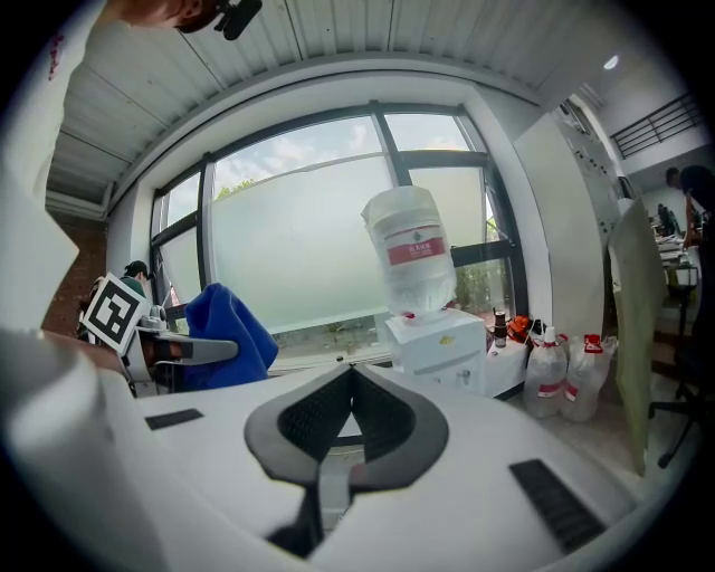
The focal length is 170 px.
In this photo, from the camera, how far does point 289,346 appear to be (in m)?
1.485

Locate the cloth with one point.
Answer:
(229, 330)

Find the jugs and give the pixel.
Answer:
[559,374]

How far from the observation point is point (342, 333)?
4.754ft

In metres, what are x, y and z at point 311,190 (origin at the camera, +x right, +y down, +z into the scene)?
(-0.349, -0.719, 1.179)

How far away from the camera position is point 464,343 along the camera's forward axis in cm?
46.6

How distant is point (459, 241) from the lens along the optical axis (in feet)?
4.199

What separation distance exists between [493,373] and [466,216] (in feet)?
4.054

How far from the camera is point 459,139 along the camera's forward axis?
1172 mm

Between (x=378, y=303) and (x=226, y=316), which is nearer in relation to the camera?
(x=226, y=316)

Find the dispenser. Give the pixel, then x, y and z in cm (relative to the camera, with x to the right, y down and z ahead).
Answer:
(438,339), at (24.6, 16.6, 46.6)

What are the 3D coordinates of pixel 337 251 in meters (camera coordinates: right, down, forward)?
(-0.134, -0.230, 1.195)

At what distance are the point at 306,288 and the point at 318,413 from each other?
3.902ft

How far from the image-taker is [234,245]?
121.3cm

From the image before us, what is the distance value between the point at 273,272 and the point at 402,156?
132.4 cm

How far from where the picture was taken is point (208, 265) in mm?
1156

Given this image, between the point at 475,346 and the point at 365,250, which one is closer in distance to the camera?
the point at 475,346

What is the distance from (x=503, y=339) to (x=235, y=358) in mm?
1441

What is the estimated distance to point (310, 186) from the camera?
1.179 m

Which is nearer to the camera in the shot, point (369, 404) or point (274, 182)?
point (369, 404)
